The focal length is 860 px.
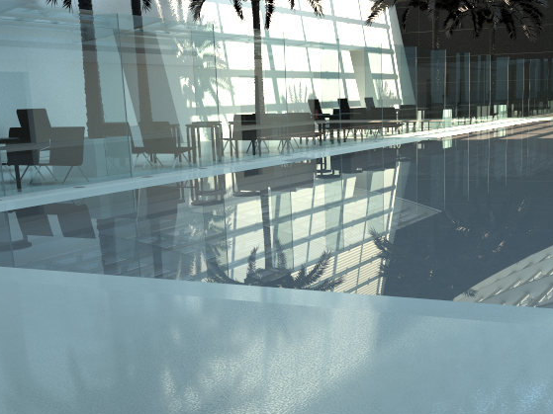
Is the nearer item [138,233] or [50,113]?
[138,233]

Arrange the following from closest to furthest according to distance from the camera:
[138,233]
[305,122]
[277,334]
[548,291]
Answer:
1. [277,334]
2. [548,291]
3. [138,233]
4. [305,122]

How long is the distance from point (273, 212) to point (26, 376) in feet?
20.3

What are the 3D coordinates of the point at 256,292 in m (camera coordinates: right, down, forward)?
(-0.14, 0.59, 5.92)

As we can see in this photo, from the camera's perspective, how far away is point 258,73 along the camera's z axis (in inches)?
741

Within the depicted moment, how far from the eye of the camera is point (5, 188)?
41.6 feet

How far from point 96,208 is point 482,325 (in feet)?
24.2

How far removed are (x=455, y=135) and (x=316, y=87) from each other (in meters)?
7.43

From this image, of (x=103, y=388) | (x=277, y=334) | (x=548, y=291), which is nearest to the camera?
(x=103, y=388)

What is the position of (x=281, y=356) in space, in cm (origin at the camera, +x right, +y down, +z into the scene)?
(2, 75, 429)

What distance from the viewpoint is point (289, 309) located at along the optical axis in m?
5.26

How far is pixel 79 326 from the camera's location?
16.7ft

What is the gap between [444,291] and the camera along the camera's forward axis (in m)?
5.76

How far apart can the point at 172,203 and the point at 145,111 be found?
4304mm

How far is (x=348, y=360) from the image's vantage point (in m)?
4.17

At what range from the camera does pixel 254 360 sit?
425 cm

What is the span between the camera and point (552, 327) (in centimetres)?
459

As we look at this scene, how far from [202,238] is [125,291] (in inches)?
99.9

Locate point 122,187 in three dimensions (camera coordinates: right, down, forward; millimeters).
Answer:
(-2386, -280, 13809)

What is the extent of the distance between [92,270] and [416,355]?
3.60 metres

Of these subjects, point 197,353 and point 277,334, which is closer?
point 197,353

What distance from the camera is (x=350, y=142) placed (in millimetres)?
23029
